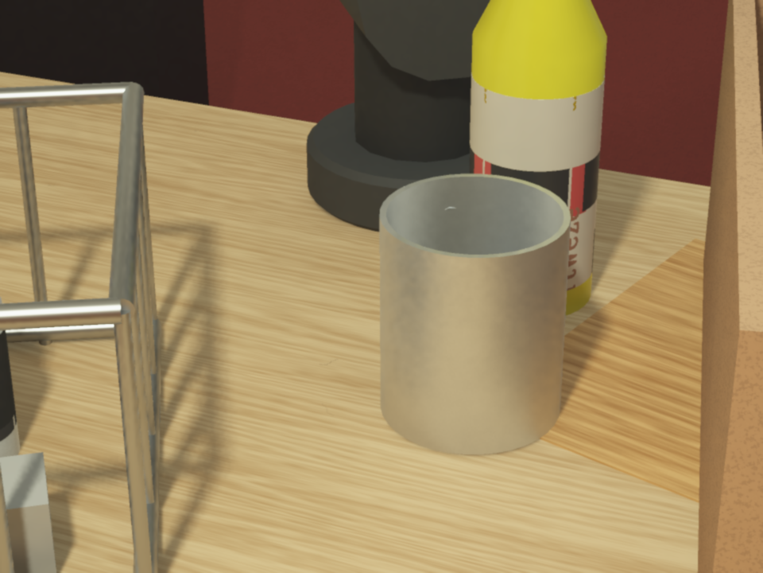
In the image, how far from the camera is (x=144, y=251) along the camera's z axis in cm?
79.4

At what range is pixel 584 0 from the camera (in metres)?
0.834

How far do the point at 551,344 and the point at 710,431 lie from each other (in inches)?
4.28

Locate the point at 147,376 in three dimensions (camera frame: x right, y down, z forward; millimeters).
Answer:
(-104, 40, 764)

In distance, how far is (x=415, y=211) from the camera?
0.804 metres

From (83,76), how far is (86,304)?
2.067m

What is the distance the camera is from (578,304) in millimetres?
900

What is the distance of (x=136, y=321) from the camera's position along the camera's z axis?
691 mm

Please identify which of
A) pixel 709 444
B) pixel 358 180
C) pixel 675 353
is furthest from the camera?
pixel 358 180

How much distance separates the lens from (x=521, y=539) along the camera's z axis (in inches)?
28.68

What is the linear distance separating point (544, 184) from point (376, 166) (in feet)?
0.490

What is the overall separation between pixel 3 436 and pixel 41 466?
66 mm

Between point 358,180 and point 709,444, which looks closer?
point 709,444

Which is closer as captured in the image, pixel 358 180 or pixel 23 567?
pixel 23 567

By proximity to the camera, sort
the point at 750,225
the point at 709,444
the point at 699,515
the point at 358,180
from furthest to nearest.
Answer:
the point at 358,180 → the point at 699,515 → the point at 709,444 → the point at 750,225

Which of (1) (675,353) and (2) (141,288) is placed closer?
(2) (141,288)

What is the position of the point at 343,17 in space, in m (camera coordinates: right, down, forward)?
(-0.081, -0.577, 3.697)

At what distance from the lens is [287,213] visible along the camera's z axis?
100.5cm

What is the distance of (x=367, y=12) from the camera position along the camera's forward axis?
91.3 cm

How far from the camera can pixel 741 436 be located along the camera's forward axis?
1.834 ft

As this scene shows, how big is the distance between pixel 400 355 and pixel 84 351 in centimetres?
18.3

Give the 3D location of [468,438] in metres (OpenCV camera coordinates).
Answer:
(0.039, 0.069, 0.778)

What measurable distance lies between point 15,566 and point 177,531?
72mm
